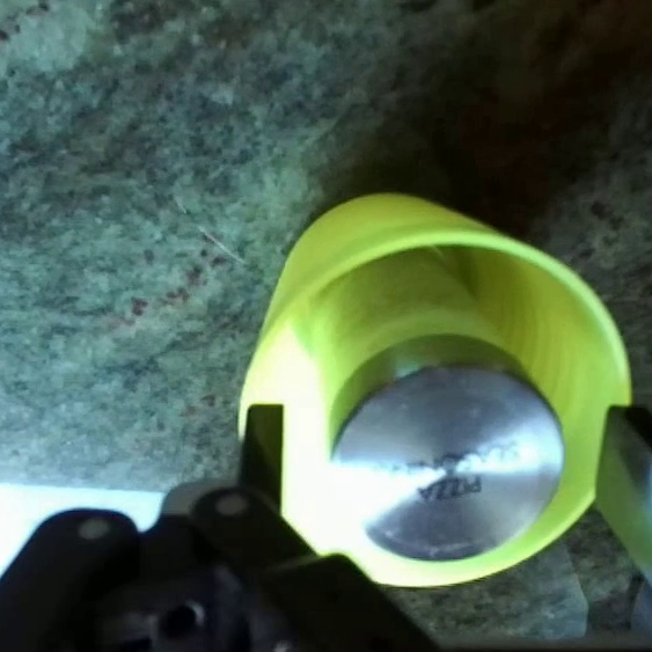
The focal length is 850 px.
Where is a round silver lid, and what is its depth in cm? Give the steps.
Pixel: (446, 455)
Endpoints: (356, 504), (552, 412)
Apparent size = √((552 − 356)² + (504 − 412)²) = 217 px
Physical size ≈ 4.0 cm
Distance = focal length × physical size ÷ apparent size = 850 × 4.0 ÷ 217 = 15.7 cm
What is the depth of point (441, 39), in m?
0.216
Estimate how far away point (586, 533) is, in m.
0.279
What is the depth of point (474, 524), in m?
0.163
